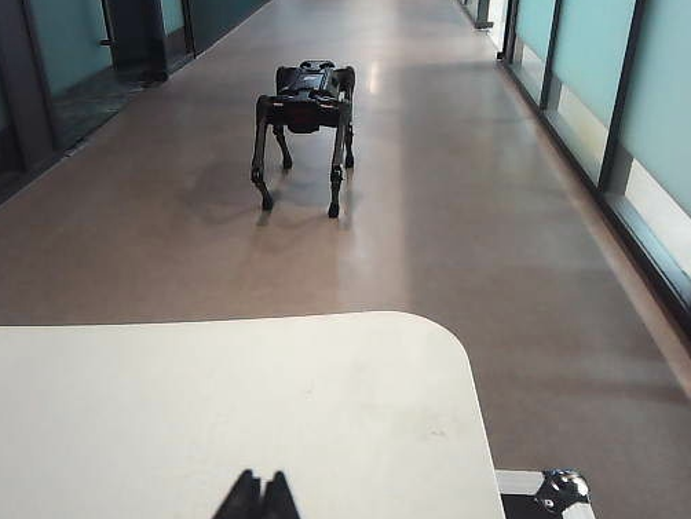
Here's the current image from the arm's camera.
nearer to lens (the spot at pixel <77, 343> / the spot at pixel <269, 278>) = The spot at pixel <77, 343>
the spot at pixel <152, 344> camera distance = 39 cm
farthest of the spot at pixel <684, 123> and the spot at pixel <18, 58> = The spot at pixel <18, 58>
